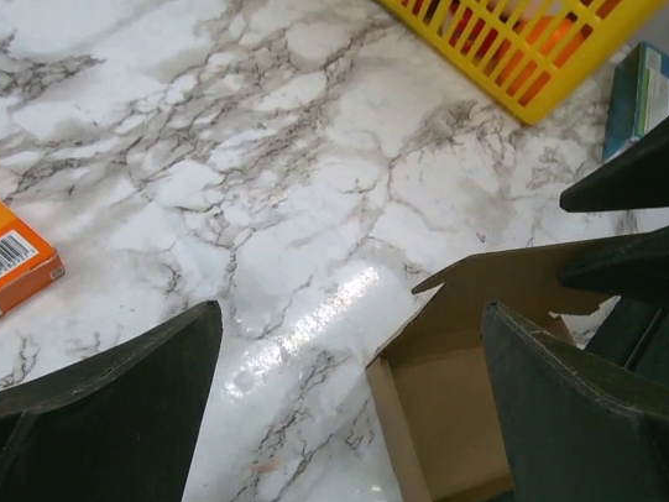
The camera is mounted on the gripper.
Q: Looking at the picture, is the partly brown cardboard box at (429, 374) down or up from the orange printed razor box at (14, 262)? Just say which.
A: down
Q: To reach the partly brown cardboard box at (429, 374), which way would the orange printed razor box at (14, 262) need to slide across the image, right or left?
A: right
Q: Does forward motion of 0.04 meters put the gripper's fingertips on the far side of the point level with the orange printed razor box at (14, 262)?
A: no
